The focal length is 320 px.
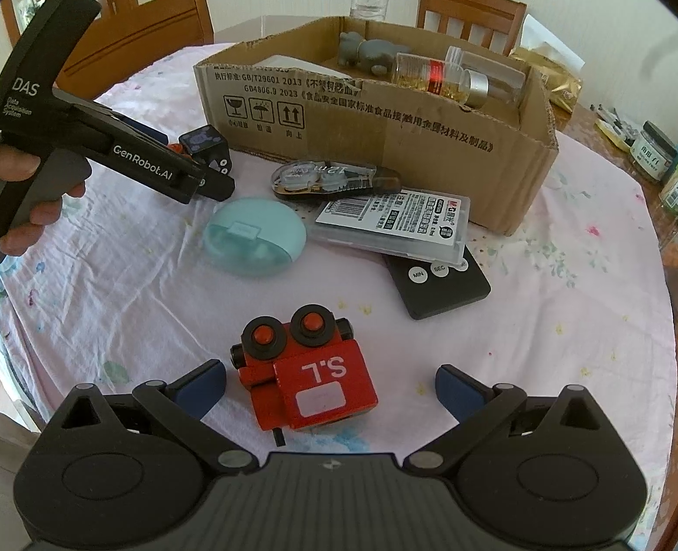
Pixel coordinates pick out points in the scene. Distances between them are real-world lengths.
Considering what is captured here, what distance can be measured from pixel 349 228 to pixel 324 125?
7.5cm

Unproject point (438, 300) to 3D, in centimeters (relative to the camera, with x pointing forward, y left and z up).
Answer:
(16.5, -5.2, -1.3)

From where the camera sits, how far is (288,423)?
11.3 cm

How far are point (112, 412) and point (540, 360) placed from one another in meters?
0.196

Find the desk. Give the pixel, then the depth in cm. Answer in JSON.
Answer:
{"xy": [124, 296], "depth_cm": 16.6}

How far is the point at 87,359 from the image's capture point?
14.1cm

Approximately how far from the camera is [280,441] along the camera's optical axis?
0.395ft

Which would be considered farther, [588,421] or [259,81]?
[259,81]

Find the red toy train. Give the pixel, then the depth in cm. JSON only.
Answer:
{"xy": [308, 373], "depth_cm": 12.1}

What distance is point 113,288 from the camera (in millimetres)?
168

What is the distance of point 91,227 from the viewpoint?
196 mm

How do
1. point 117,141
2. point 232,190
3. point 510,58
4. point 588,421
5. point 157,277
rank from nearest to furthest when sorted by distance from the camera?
point 588,421 < point 117,141 < point 157,277 < point 232,190 < point 510,58

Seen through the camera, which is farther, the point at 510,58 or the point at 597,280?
the point at 510,58

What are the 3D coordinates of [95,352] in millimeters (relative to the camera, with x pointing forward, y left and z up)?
(144, 141, -43)

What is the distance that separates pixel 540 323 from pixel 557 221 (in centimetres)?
10.5

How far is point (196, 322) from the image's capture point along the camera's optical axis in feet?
0.524

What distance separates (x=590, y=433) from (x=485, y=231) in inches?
6.71

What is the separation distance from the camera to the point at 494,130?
145 mm

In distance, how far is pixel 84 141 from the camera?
10.7 centimetres
